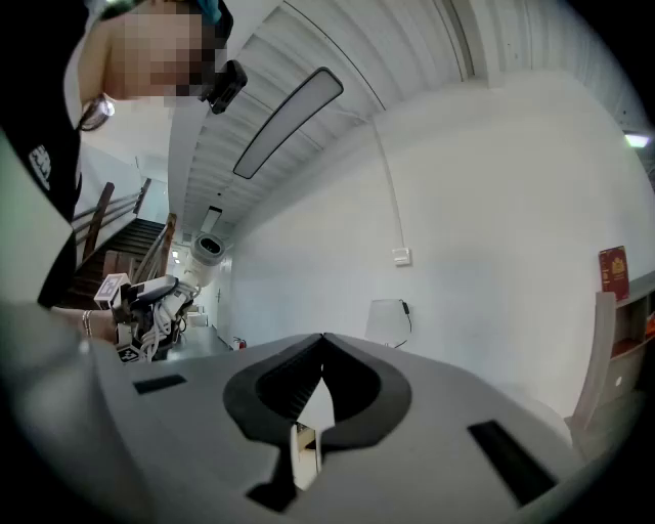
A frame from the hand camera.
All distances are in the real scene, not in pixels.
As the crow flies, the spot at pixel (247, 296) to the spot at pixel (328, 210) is 1.99m.
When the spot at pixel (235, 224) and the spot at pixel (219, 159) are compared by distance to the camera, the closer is the spot at pixel (219, 159).
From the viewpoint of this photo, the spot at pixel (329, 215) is 1.32m away.
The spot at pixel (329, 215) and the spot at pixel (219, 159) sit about 1.62m from each other.
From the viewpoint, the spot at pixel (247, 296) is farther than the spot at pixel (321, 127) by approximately 1.15m.
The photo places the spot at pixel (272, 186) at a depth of 2.14m.
